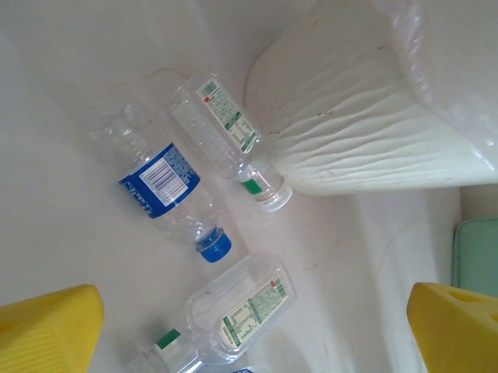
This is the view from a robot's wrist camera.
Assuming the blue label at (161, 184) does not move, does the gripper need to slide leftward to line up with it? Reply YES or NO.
YES
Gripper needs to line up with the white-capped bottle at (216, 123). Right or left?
left
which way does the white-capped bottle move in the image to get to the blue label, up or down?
down
